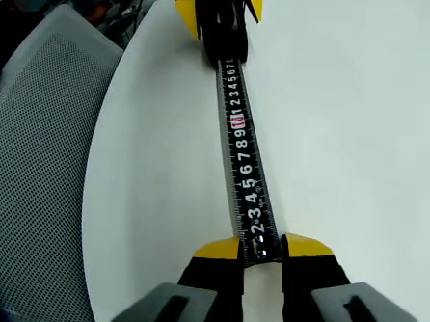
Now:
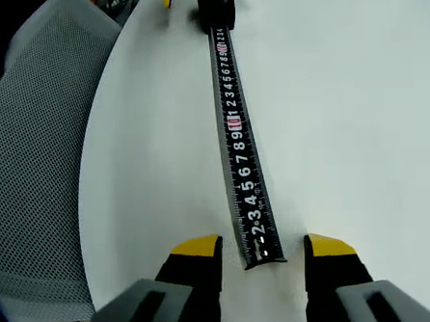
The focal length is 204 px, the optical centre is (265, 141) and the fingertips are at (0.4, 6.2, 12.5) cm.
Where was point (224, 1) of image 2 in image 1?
[233, 28]
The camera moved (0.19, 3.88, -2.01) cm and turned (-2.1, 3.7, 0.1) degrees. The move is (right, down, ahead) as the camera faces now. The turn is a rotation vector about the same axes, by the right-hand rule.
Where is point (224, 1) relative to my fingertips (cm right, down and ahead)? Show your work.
Same point in image 1: (233, 28)
Lens distortion: too large to triangulate
Estimated depth ≈ 19.7 cm
Right of the camera ≈ -4.9 cm
Down from the camera ≈ -16.6 cm
From the fingertips = (right, down, depth) − fingertips = (-4.9, -16.6, 19.7) − (0.4, 6.2, 12.5) = (-5.3, -22.8, 7.2) cm
If I closed now, would that point be between the fingertips? no
